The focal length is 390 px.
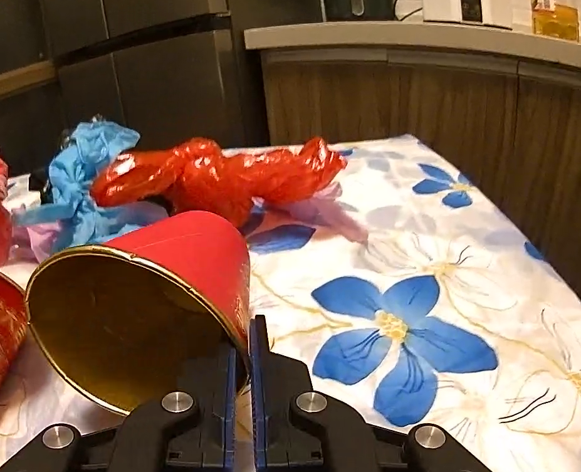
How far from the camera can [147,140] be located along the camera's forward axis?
0.973m

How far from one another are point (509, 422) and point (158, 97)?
97.2cm

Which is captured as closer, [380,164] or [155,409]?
[155,409]

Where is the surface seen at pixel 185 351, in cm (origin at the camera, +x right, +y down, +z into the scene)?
(-4.3, 4.8, 14.9)

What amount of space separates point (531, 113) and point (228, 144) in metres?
0.702

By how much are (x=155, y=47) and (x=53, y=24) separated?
0.494 m

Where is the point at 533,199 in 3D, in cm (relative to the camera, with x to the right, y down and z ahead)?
(56.1, -8.2, 74.1)

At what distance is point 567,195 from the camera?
0.695 meters

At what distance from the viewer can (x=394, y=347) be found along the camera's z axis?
0.568ft

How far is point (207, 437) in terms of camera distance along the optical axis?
72 millimetres

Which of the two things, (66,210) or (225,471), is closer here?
(225,471)

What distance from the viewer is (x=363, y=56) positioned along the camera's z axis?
76.4 cm

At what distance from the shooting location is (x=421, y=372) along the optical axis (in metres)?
0.158

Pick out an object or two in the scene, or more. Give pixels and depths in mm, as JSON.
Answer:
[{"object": "flowered tablecloth", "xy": [467, 275], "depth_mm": 222}, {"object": "larger red cup", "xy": [147, 300], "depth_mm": 154}, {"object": "blue crumpled bag", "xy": [91, 187], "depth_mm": 209}, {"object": "red twisted bag", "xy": [216, 178], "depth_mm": 231}]

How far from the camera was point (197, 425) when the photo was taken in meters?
0.075

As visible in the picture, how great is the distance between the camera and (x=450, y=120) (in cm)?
75.1

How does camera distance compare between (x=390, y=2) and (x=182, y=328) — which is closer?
(x=182, y=328)

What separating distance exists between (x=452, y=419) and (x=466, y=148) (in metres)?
0.756
